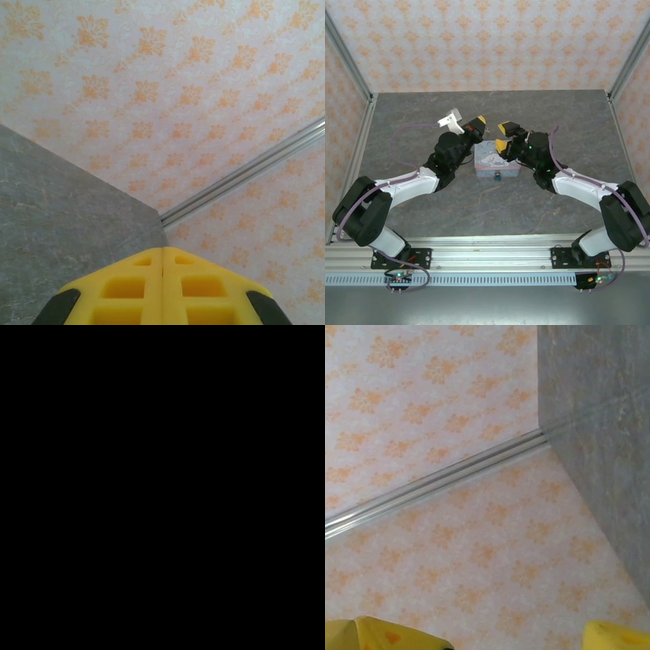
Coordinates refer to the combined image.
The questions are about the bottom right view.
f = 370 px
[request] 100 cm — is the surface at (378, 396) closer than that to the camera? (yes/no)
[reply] yes
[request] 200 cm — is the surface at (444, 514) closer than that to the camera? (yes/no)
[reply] yes
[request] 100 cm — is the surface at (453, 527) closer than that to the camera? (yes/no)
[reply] yes
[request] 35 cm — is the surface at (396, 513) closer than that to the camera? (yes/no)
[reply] no
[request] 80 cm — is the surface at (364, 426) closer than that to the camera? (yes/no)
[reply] yes
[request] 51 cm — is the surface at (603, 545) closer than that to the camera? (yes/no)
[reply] no
